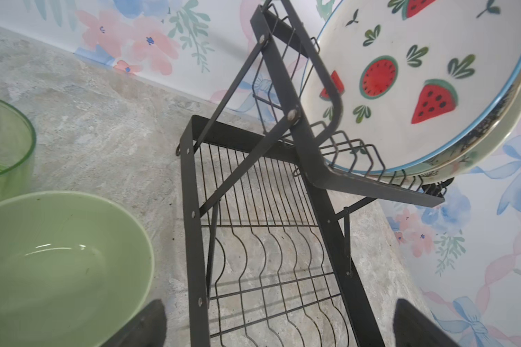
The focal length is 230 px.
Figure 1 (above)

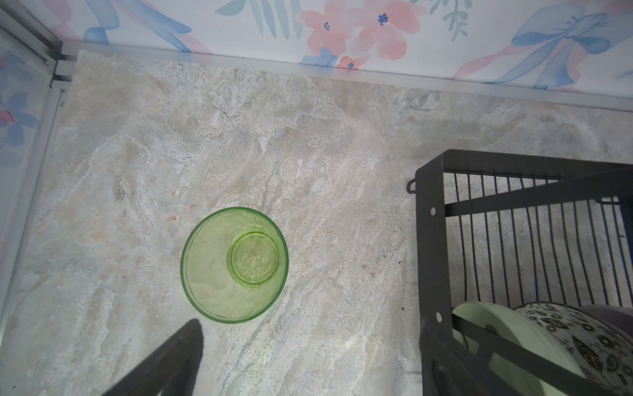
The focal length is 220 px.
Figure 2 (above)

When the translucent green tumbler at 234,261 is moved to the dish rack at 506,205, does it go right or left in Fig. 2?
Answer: Right.
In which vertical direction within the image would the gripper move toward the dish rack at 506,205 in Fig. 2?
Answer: Up.
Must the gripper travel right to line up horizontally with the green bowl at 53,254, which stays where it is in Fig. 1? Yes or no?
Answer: No.
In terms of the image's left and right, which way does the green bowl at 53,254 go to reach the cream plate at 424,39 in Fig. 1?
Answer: Right.
